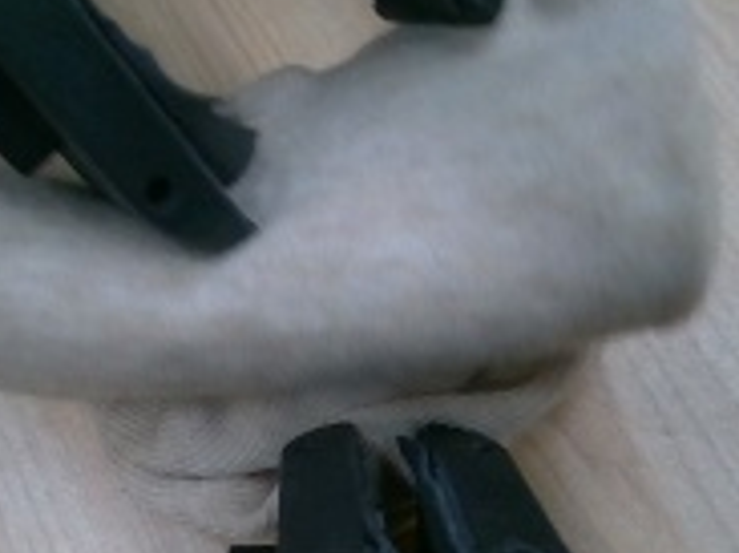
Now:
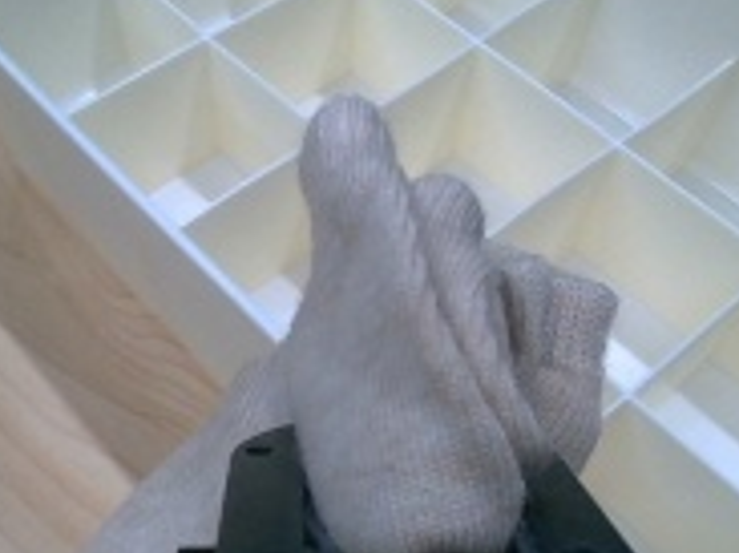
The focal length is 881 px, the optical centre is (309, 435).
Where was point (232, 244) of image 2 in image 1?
out of view
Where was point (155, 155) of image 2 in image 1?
out of view
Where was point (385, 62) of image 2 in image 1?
out of view
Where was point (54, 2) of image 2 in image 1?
out of view
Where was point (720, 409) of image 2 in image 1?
out of view
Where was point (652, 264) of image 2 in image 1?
out of view
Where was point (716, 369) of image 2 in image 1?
out of view
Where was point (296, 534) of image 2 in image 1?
on the gripper
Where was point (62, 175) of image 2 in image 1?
out of view
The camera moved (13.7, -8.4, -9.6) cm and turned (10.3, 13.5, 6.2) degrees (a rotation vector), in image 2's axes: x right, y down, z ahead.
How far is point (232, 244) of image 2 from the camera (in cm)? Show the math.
Match in image 1: out of view, so can't triangulate
Depth by eye ≈ 26.2 cm
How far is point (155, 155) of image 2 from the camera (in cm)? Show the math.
Match in image 1: out of view, so can't triangulate
Depth by eye ≈ 29.6 cm
